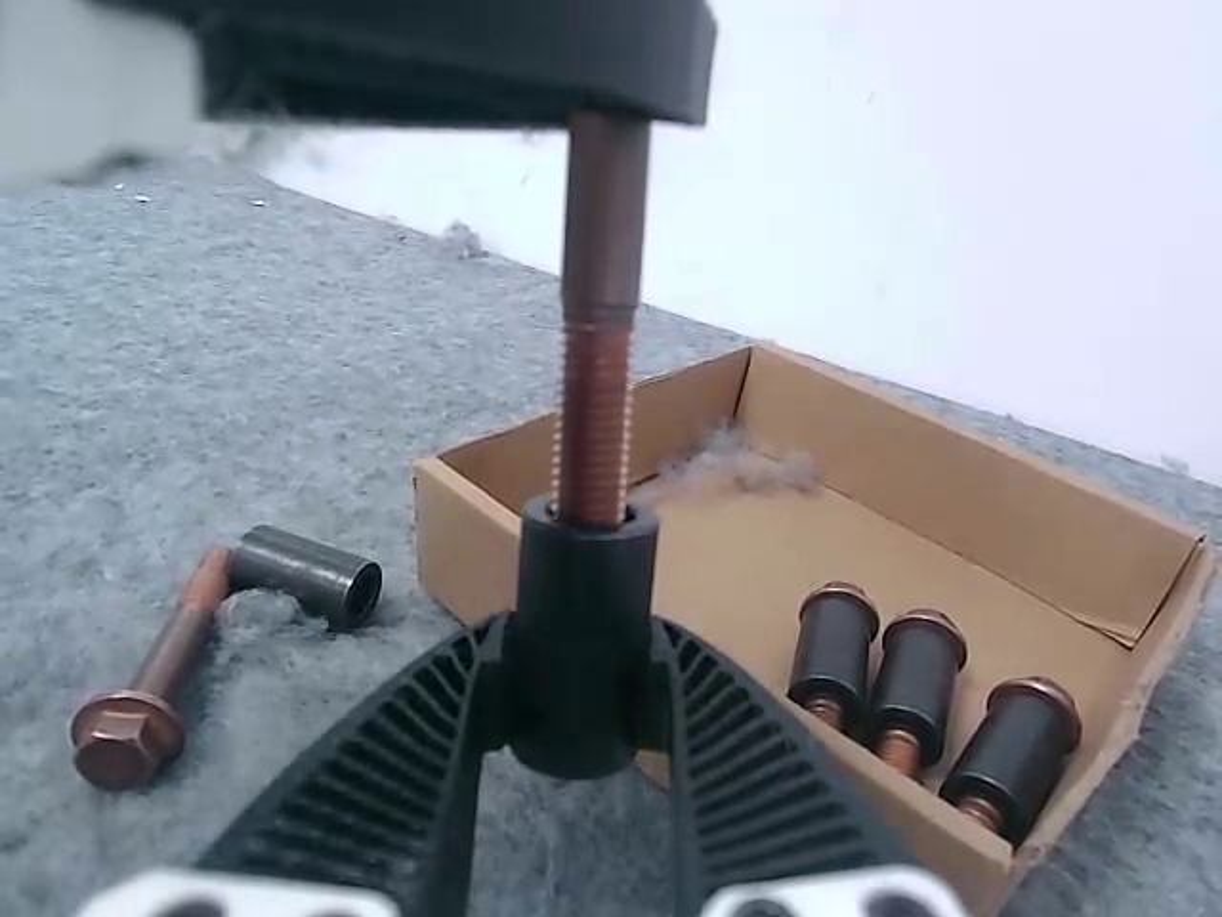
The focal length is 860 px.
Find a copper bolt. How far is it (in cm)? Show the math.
Location: (608, 144)
Edge pixels: (588, 526), (610, 116)
Size in the image = sqrt((610 - 588)^2 + (526 - 116)^2) = 411 px
True size ≈ 4.9 cm
Depth = focal length * true size / size in the image = 860 * 4.9 / 411 = 10.3 cm
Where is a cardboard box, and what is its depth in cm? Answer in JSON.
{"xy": [1066, 581], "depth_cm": 28.3}
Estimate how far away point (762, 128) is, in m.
0.458
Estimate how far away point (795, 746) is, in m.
0.095
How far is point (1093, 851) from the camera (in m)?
0.216
